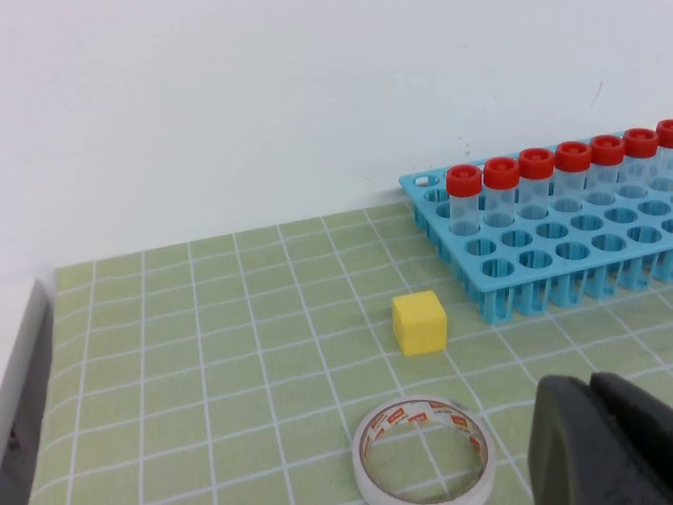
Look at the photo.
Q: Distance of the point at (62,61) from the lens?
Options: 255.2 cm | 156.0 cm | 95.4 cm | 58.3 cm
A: 58.3 cm
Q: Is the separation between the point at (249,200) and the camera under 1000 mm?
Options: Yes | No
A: Yes
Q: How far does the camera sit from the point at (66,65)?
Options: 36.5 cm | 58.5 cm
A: 58.5 cm
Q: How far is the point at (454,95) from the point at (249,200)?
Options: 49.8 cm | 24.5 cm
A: 24.5 cm
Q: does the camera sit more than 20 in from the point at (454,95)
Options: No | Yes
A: Yes
